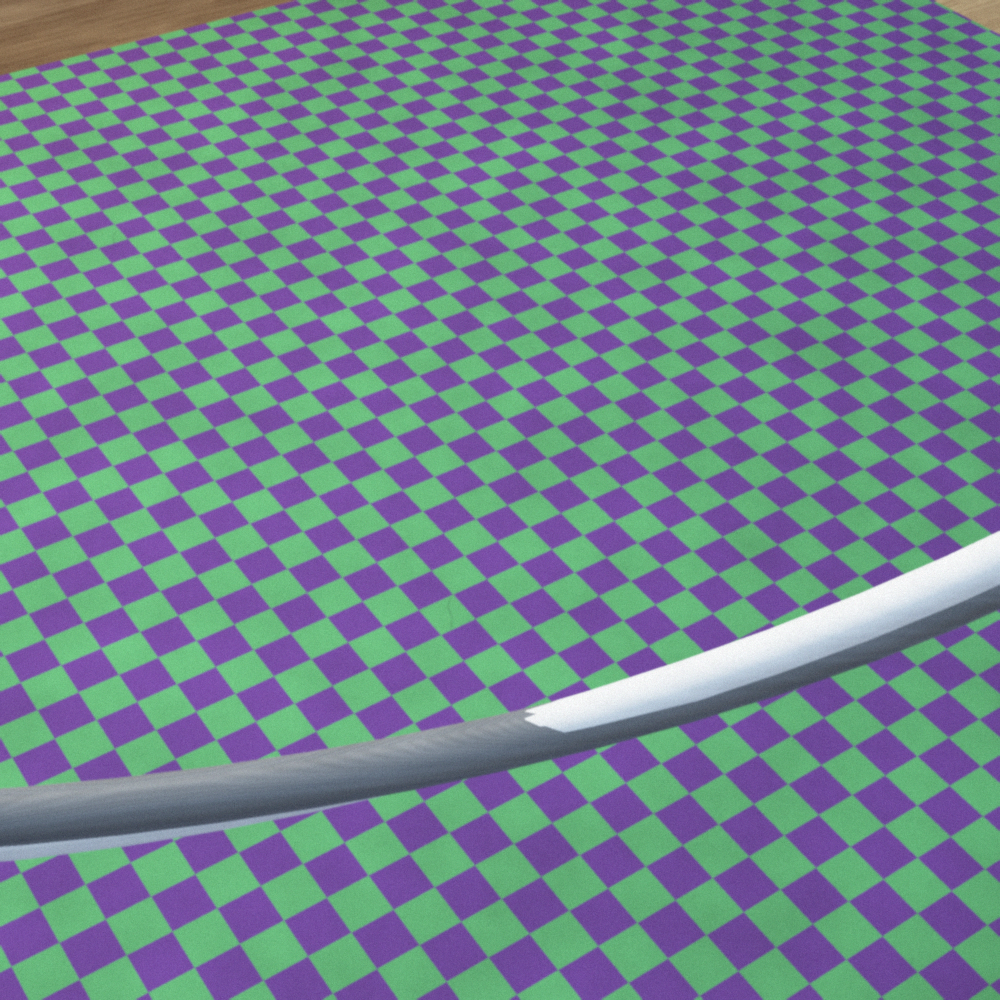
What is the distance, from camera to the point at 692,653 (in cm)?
70.0

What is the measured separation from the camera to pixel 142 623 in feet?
2.312

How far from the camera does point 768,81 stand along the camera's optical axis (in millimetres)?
1093

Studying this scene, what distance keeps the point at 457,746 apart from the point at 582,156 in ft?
2.324

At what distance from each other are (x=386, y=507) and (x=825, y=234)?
0.346 m

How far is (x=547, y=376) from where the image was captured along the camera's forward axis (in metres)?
0.844

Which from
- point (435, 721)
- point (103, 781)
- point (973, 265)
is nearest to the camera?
point (103, 781)

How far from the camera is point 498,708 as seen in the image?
67.4cm

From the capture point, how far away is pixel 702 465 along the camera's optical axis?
0.793 metres

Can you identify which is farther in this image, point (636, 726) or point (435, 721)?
point (435, 721)

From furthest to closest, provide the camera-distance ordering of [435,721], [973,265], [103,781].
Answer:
1. [973,265]
2. [435,721]
3. [103,781]

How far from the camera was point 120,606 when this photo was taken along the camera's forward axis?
712 millimetres

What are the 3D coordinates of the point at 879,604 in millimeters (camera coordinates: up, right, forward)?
(-23, 82, 354)

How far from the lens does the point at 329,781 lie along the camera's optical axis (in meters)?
0.357

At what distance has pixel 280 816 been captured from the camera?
362 millimetres

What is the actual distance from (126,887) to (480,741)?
0.293 m

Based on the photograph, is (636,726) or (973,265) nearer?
(636,726)

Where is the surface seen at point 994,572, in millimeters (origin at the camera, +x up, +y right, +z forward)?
(-16, 106, 349)

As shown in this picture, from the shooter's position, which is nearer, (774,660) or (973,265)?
(774,660)

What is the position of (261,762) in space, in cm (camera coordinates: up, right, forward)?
(-5.8, -5.3, 36.0)

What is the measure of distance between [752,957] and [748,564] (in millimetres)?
206

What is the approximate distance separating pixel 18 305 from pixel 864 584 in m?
0.470

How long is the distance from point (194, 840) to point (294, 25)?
0.693 meters
